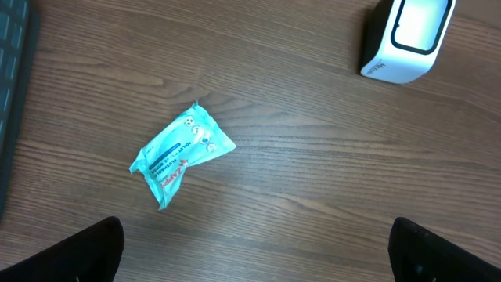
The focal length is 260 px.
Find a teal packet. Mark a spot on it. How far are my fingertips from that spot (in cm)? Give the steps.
Where the fingertips would meet: pixel (248, 231), depth ~ 9.5 cm
Teal packet: pixel (192, 141), depth ~ 32.9 cm
Ahead = object depth - fingertip depth = 32.9 - 9.5 = 23.4 cm
Right of the fingertips ~ -7.5 cm
Down from the fingertips ~ -3.4 cm
Straight-line distance = sqrt(ahead**2 + right**2 + down**2) = sqrt(23.4**2 + (-7.5)**2 + (-3.4)**2) = 24.8 cm
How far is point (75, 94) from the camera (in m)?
0.334
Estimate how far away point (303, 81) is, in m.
0.391
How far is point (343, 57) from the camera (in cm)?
40.6
